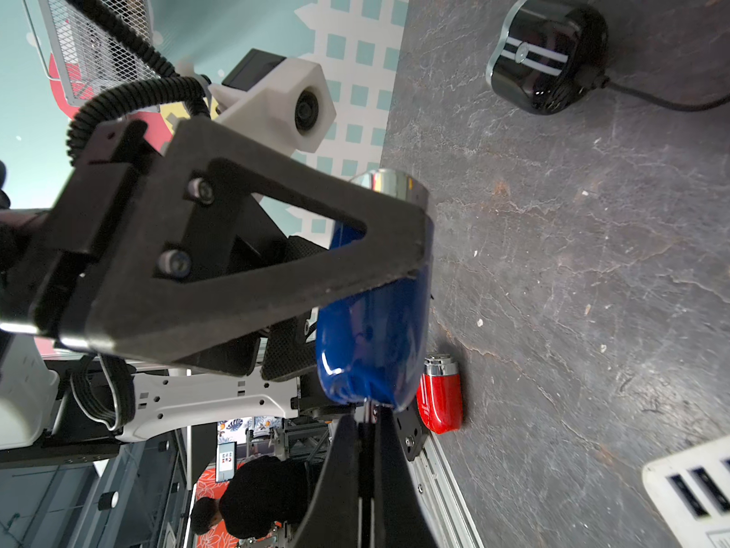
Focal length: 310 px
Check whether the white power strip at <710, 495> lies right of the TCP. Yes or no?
yes
